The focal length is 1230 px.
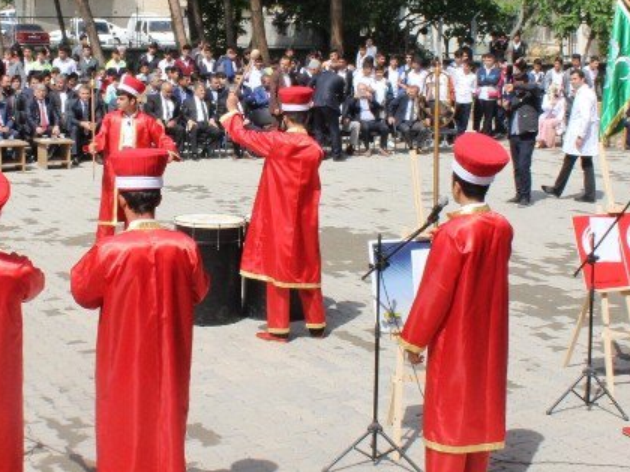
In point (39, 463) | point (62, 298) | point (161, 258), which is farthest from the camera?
point (62, 298)

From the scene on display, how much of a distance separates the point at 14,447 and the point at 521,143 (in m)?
12.2

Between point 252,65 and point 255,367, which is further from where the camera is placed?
point 252,65

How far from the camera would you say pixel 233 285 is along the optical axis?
34.1ft

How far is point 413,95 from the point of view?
22.7 m

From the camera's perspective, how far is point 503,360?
21.8ft

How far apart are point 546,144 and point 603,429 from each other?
17290 mm

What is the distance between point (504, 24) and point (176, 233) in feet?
111

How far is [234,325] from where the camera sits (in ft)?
33.9

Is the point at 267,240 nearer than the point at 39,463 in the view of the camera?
No

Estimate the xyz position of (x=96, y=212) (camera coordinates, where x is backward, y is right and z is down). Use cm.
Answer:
(-1571, -281, -30)

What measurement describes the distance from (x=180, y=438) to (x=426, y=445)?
1378mm

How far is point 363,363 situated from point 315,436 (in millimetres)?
1729

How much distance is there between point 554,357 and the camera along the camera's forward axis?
32.5 feet

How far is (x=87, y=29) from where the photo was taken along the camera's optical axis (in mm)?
31823

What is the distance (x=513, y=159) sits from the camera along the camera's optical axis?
57.2 ft

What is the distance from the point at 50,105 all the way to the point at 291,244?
11.5 metres

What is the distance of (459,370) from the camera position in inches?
255

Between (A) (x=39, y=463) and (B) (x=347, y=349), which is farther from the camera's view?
(B) (x=347, y=349)

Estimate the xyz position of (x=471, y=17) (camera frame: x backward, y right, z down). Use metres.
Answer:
(-37.39, 4.69, -6.59)

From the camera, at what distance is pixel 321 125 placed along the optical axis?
22.1 metres

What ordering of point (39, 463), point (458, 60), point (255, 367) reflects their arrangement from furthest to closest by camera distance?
point (458, 60) > point (255, 367) > point (39, 463)

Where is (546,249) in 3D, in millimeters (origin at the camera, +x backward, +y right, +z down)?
(-14283, 2572, 134)
